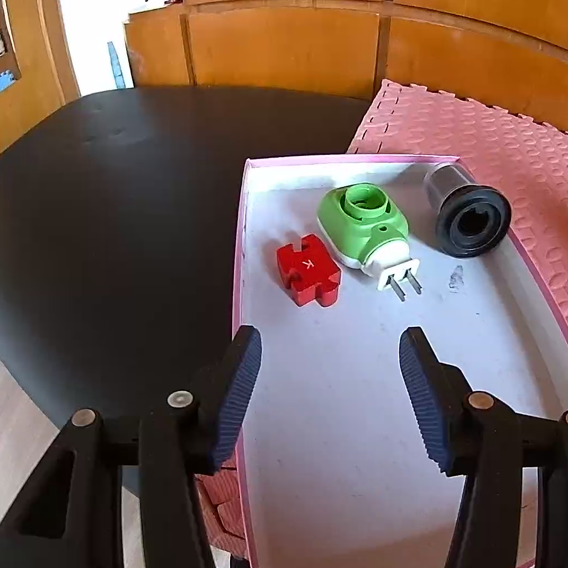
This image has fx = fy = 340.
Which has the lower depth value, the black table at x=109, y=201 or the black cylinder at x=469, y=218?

black cylinder

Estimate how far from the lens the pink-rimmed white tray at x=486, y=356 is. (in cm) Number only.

18.7

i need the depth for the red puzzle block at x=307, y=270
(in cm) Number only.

20.6

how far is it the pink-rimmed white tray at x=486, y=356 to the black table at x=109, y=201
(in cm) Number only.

39.8

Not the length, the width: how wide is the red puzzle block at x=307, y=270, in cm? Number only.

3.5

